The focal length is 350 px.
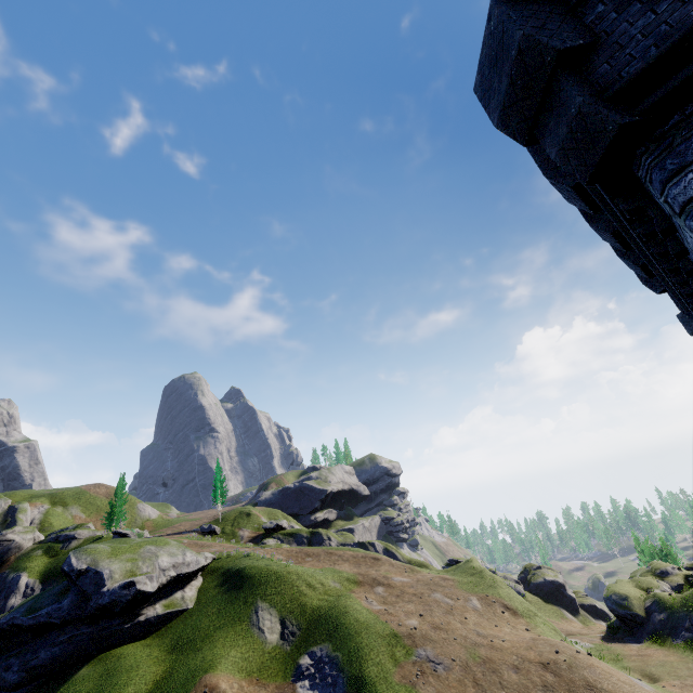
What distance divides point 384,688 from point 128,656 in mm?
18907

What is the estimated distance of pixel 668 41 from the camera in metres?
3.90

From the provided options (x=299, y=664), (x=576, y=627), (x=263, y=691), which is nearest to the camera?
(x=263, y=691)

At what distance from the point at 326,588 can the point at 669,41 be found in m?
37.2

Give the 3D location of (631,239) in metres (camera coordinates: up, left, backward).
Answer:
(2.15, -5.76, -7.00)

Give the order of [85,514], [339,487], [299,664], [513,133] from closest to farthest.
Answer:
[513,133], [299,664], [85,514], [339,487]

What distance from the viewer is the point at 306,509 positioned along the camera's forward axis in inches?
2758

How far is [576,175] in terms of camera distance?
496 cm

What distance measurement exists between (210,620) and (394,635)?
14.6 metres

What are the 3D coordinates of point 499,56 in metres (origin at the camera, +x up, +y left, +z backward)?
(4.54, -2.40, -5.43)

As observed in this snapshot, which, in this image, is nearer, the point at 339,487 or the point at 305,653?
the point at 305,653

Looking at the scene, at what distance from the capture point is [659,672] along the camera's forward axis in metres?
21.7

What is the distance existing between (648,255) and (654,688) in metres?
25.9

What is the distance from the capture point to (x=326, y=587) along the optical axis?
102ft

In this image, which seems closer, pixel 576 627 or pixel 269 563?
pixel 269 563

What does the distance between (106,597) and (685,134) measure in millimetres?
36803

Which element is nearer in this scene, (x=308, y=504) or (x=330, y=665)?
(x=330, y=665)

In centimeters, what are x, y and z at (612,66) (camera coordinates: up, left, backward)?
(352, -335, -436)

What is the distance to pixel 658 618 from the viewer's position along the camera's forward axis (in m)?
27.7

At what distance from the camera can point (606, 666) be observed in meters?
19.1

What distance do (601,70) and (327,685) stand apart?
2930 centimetres

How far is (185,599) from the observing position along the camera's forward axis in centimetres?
3047

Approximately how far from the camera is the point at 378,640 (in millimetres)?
22781
